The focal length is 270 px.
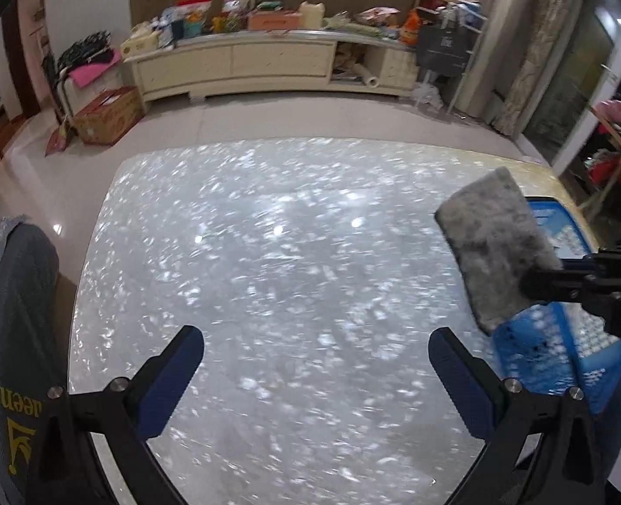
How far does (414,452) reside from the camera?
0.200m

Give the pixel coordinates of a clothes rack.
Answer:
(620, 144)

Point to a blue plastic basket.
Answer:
(541, 345)

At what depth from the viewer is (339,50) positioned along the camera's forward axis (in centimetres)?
129.2

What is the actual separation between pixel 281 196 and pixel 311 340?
0.195 m

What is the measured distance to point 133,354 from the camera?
222mm

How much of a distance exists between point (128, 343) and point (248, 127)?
3.716 ft

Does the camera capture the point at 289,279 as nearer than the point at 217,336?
No

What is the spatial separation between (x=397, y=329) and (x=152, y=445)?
0.289 metres

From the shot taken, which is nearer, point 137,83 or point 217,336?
point 217,336

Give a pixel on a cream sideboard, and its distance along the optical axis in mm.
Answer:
(241,66), 1121 mm

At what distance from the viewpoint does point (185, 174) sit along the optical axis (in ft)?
1.187

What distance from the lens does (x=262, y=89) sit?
4.187 ft

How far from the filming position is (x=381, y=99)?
1.449 metres

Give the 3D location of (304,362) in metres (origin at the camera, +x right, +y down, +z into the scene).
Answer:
(-0.006, 0.107, 0.245)

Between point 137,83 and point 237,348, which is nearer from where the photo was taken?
point 237,348

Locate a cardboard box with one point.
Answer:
(106, 114)

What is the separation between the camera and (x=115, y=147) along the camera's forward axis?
100.4 centimetres

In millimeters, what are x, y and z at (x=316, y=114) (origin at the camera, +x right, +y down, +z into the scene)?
(31, -709, 1244)

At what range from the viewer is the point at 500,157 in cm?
51.6

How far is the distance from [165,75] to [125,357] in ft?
4.700
